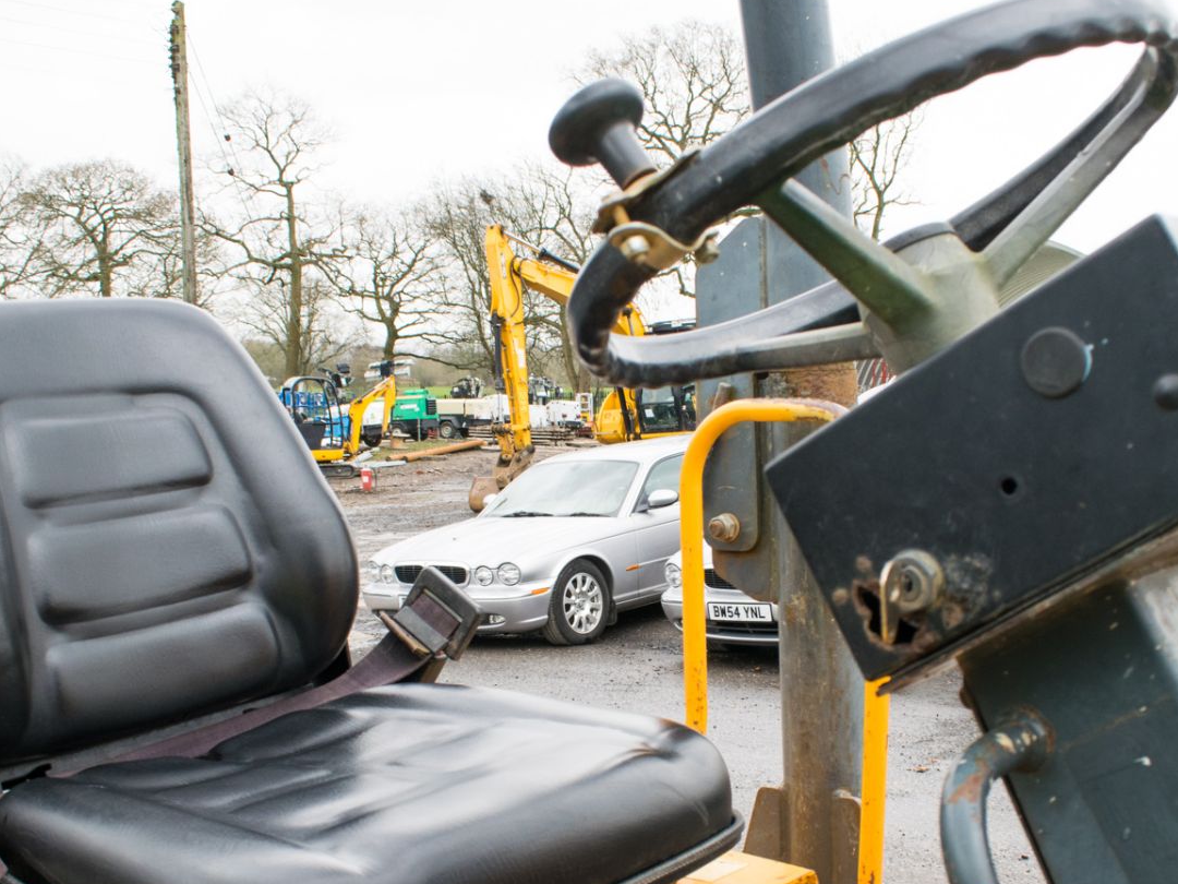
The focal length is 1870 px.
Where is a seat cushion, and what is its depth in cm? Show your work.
Location: (369, 836)
Edge pixels: (24, 880), (728, 798)
Span in the image = √((728 - 24)² + (880 - 798)²) = 709 px
Actual span ≈ 49.7 cm
Distance from the camera = focal length · actual span / span in the image = 1870 · 49.7 / 709 = 131.1 cm
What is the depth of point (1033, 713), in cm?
98.0
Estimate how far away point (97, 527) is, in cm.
161.8
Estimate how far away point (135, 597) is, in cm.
162.5
